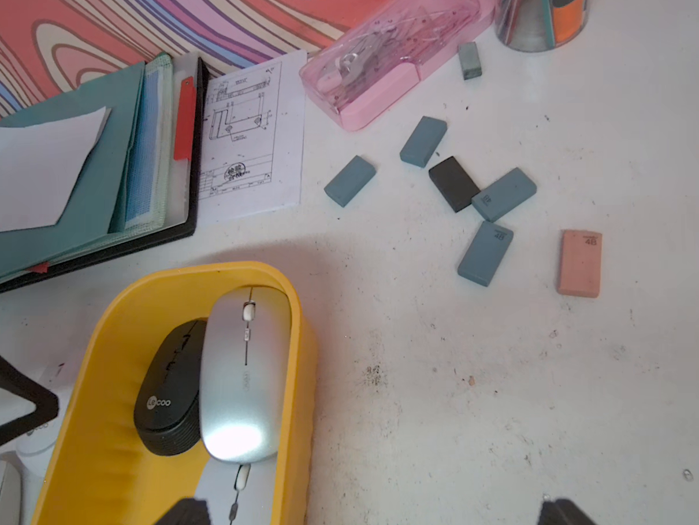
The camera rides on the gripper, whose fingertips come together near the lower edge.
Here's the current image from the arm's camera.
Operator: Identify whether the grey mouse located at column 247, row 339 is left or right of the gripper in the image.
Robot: I'd say left.
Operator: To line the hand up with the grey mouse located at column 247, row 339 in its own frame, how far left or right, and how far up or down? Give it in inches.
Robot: Go 3.6 inches left and 2.0 inches down.
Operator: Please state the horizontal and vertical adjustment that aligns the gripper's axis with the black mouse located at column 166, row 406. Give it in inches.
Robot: It's 6.4 inches left and 4.2 inches down.
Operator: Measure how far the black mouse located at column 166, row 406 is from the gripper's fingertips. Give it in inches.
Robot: I'd put it at 9.9 inches.
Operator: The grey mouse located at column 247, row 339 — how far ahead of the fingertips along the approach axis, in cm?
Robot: Looks like 15.9 centimetres.
